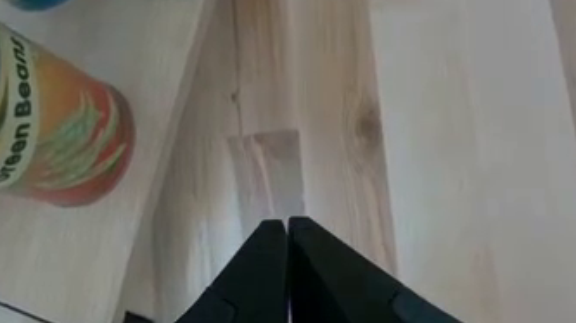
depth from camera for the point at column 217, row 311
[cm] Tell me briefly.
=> Approximately 6.7 cm.
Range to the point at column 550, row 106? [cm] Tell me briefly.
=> The point at column 550, row 106 sits about 27.9 cm away.
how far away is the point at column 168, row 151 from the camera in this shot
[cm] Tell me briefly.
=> I'd say 27.3 cm.
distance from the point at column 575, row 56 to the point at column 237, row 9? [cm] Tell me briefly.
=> ~17.5 cm
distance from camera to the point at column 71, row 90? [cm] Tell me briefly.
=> I'd estimate 22.2 cm.
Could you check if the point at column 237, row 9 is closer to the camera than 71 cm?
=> yes
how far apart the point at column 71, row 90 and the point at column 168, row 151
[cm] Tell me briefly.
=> Just about 6.3 cm.
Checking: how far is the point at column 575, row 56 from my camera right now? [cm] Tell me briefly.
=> Depth: 28.1 cm.
